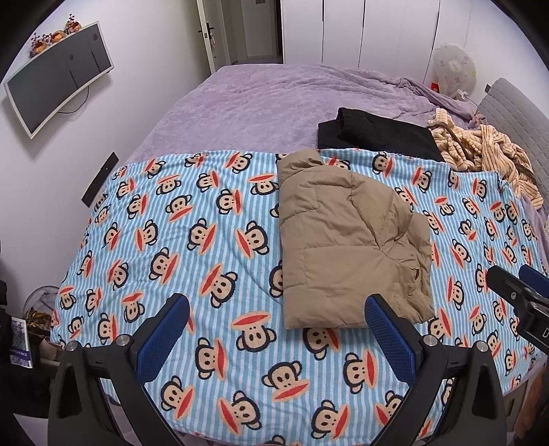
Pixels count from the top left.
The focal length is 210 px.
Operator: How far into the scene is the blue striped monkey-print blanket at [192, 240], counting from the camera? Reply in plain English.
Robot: That's 467 mm.
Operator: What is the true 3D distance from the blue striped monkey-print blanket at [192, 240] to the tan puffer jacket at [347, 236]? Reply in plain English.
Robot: I get 337 mm.
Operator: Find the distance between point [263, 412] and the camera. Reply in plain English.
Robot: Approximately 275 mm.
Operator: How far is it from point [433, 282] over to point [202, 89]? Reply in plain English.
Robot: Around 1292 mm, point to point.
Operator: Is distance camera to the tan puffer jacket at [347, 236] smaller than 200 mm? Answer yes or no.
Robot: no
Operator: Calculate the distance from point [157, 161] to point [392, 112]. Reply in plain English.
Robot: 1045 mm or so.
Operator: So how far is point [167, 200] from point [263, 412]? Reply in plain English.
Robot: Estimated: 549 mm.
